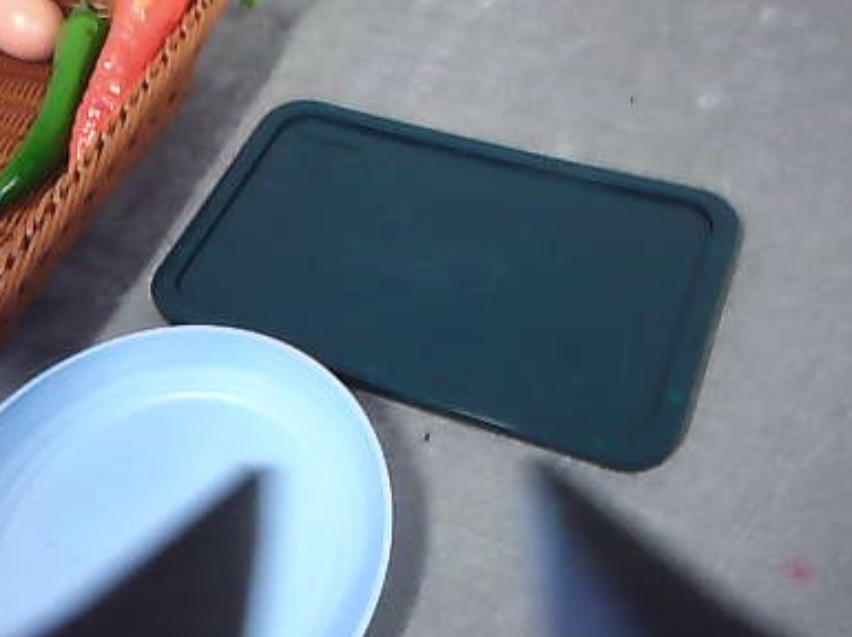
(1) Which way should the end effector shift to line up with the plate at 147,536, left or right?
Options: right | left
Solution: left
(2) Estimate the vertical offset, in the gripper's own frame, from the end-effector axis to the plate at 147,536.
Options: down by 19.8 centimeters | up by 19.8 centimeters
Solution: down by 19.8 centimeters
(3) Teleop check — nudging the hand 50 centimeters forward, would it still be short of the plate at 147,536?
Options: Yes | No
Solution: No
